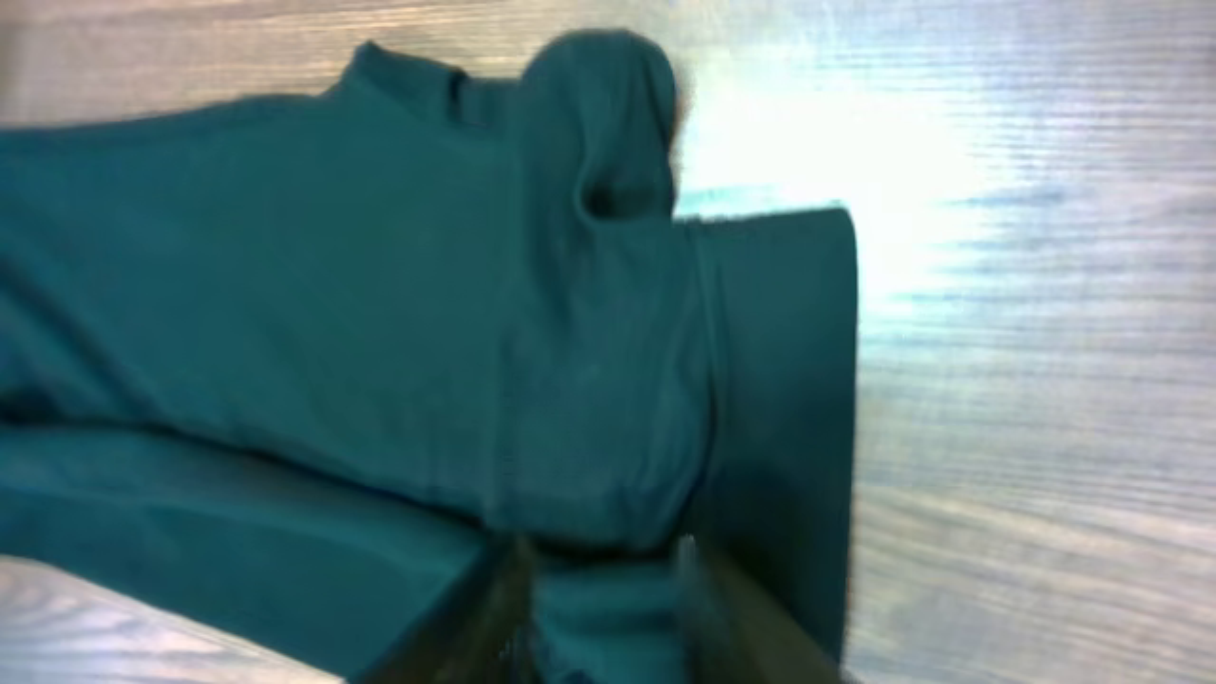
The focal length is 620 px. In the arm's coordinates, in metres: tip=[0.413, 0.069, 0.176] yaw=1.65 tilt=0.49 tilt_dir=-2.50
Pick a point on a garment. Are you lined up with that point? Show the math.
Garment: at (382, 341)
Where the gripper would land: (718, 414)
Offset right in the image ≈ -0.173 m
Offset up in the image ≈ 0.031 m
Image right, in the arm's axes = (cos(yaw), sin(yaw)) = (cos(1.65), sin(1.65)) = (-0.079, 0.997)
Image up, in the arm's axes = (-sin(yaw), cos(yaw)) = (-0.997, -0.079)
Move = offset right × image right + offset up × image up = -0.173 × (-0.079, 0.997) + 0.031 × (-0.997, -0.079) = (-0.017, -0.175) m
Target = tip + move = (0.413, 0.069) + (-0.017, -0.175) = (0.396, -0.106) m
Length of the move = √((-0.017)² + (-0.175)²) = 0.176 m
Lined up (within 0.02 m)? 0.176 ≥ 0.02, so no
